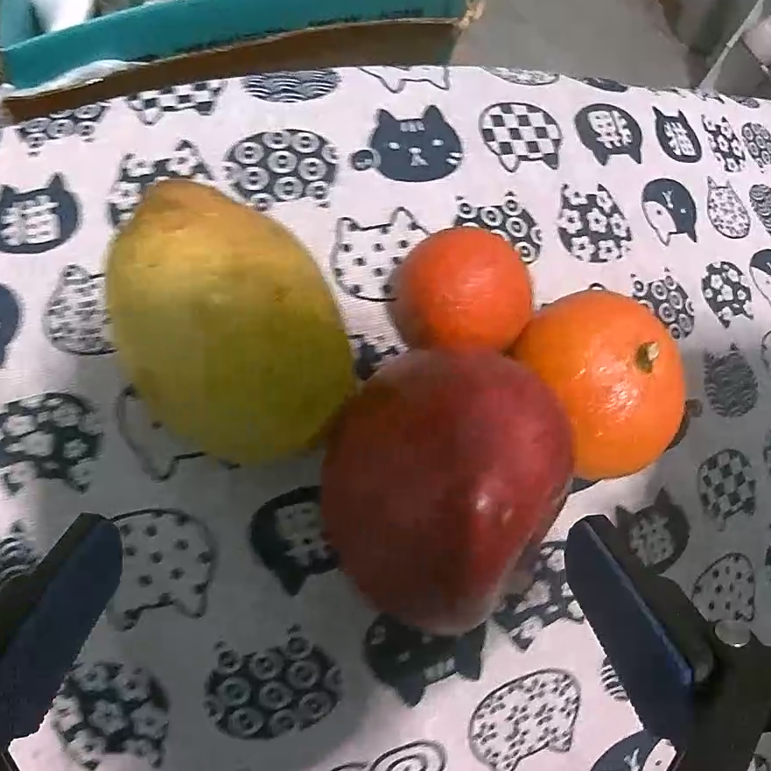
The red apple at <445, 490> measures 0.057 metres across.
The z-distance from the camera to the yellow-green mango at <227, 324> is 0.119 metres.
Of the two, the red apple at <445, 490> and the cat-print tablecloth at <257, 691>, the farther is the cat-print tablecloth.
